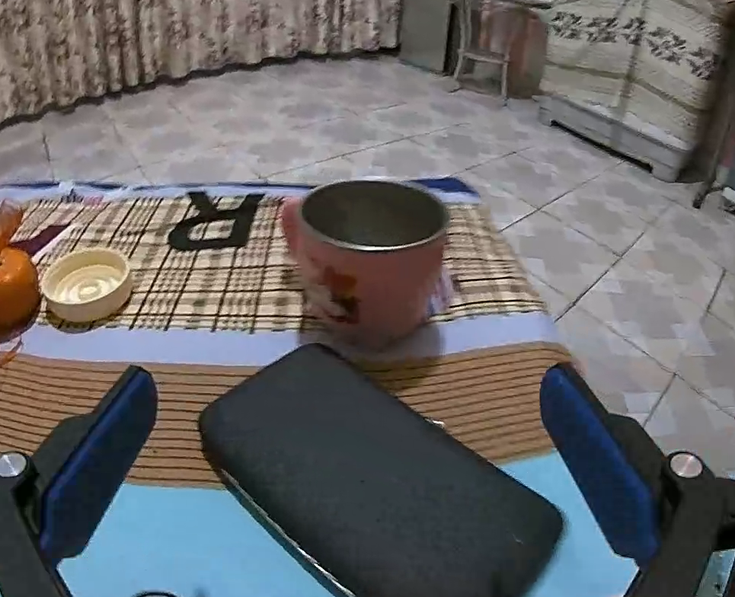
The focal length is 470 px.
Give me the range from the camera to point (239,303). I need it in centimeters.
27.7 centimeters
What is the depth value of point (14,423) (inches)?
7.4 inches
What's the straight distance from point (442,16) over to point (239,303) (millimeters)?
2611 millimeters
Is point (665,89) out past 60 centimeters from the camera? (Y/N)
Y
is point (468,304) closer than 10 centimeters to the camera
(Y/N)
N
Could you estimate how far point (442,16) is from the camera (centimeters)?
228.8 centimeters
